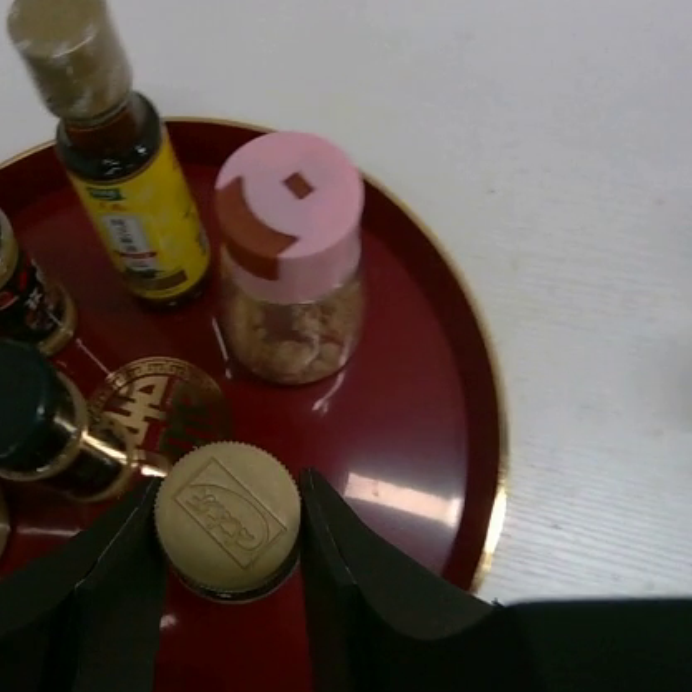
Q: Width across the gold-capped bottle, please. I need it in cm.
A: To grasp the gold-capped bottle, the gripper must open about 2.6 cm.
Q: closest to cam between the red tray and the gold-capped bottle?
A: In the depth comparison of the red tray and the gold-capped bottle, the closer one is the gold-capped bottle.
Q: distance camera the pink-capped jar
I need it in cm.
A: The pink-capped jar lies at roughly 19.9 cm from the camera.
